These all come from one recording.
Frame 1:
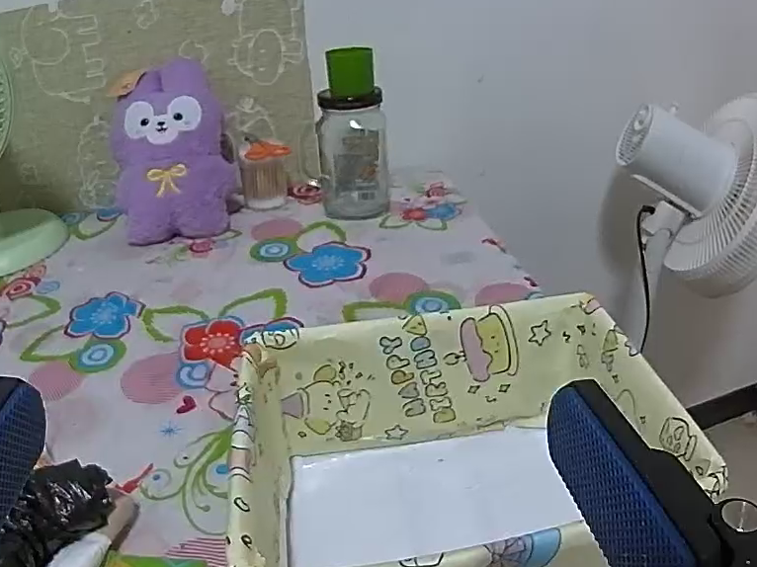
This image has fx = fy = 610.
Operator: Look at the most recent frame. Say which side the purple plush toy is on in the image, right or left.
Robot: left
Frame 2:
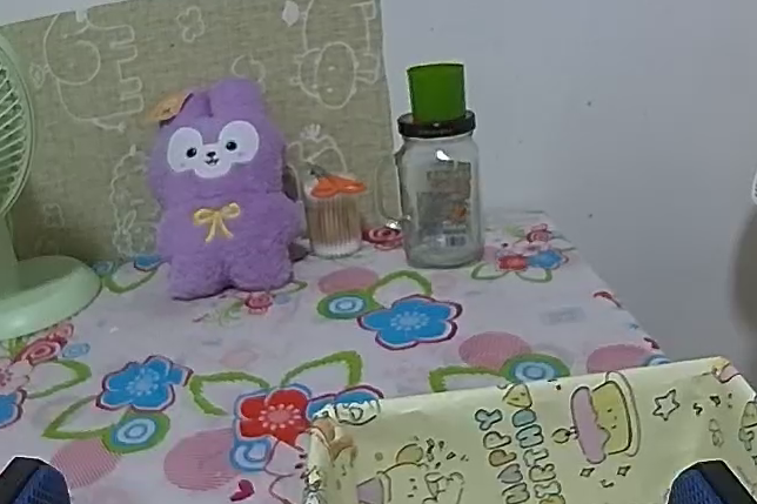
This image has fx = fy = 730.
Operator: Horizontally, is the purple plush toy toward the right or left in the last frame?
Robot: left
